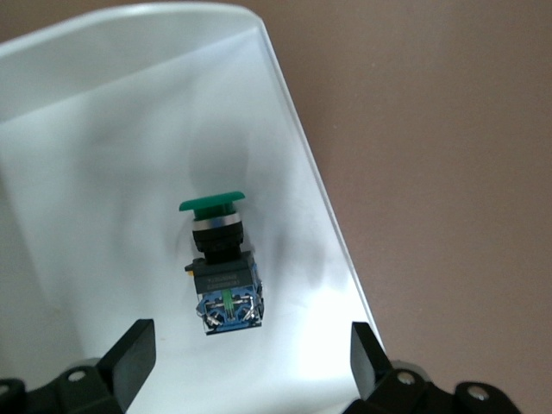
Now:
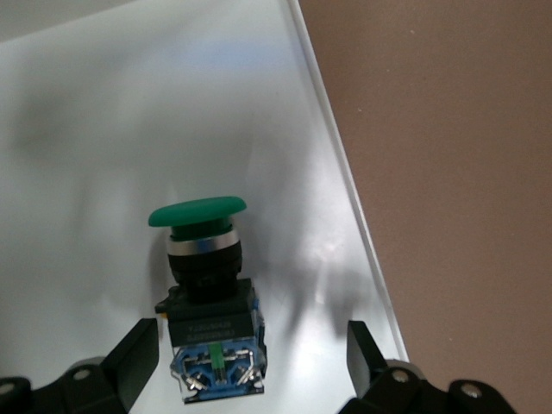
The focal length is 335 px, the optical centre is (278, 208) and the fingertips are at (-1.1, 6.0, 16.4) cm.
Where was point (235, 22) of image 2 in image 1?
[233, 73]
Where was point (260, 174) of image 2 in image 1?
[254, 176]
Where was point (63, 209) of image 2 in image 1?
[114, 206]
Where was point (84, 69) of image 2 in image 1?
[129, 110]
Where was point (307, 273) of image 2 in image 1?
[291, 245]
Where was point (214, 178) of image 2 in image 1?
[222, 180]
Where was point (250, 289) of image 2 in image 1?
[250, 255]
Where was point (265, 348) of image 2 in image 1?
[262, 298]
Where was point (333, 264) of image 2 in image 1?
[310, 238]
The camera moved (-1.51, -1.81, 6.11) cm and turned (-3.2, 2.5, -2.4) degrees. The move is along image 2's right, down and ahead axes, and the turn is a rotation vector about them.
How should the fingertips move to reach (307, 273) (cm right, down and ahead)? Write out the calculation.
In image 1: (291, 245)
Lens distortion: small
Without the rotation = (291, 245) rotated by (3.2, -2.5, 2.4) degrees = (275, 226)
Disparity in y = 226 - 273 = -47 px
Pixels from centre = 226 - 208 = 18 px
Depth = (focal length · move down - pixels from centre · move ahead) / disparity = (335 · (-1.81) - 18 · 6.11) / (-47) = (-606.35 - 109.98) / (-47) = -716.33 / (-47) = 15.2 cm
Right of the camera = (x - centre x) · depth / focal length = (307 - 278) · 15.2 / 335 = 1.3 cm
Down from the camera = (y - centre y) · depth / focal length = (273 - 208) · 15.2 / 335 = 2.9 cm
Offset = (right, down, depth) - fingertips = (1.3, 2.9, 15.2) - (-1.1, 6.0, 16.4) = (2.4, -3.1, -1.2) cm
Between the fingers? no
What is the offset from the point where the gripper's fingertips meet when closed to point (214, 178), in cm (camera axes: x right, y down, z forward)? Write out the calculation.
In image 1: (222, 180)
Lens distortion: small
Without the rotation = (222, 180) rotated by (3.2, -2.5, 2.4) degrees = (208, 158)
Disparity in y = 158 - 178 = -20 px
Pixels from centre = 158 - 208 = -50 px
Depth = (focal length · move down - pixels from centre · move ahead) / disparity = (335 · (-1.81) - (-50) · 6.11) / (-20) = (-606.35 - (-305.5)) / (-20) = -300.85 / (-20) = 15.0 cm
Right of the camera = (x - centre x) · depth / focal length = (214 - 278) · 15.0 / 335 = -2.9 cm
Down from the camera = (y - centre y) · depth / focal length = (178 - 208) · 15.0 / 335 = -1.3 cm
Offset = (right, down, depth) - fingertips = (-2.9, -1.3, 15.0) - (-1.1, 6.0, 16.4) = (-1.8, -7.3, -1.4) cm
Between the fingers? no
